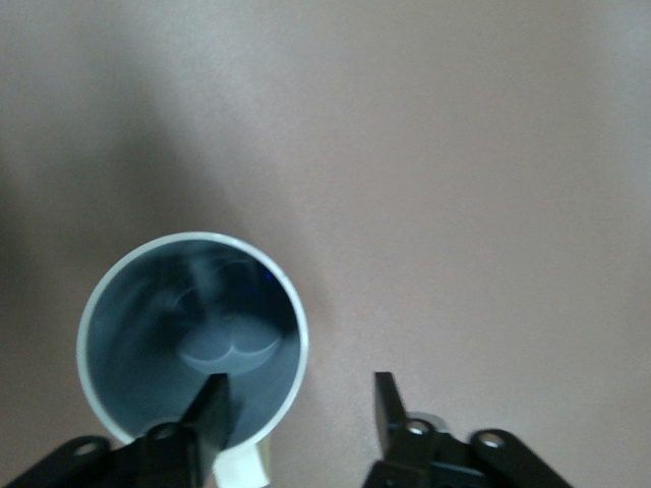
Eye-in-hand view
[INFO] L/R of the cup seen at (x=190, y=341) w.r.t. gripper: Left
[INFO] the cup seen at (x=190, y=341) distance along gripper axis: 2 in
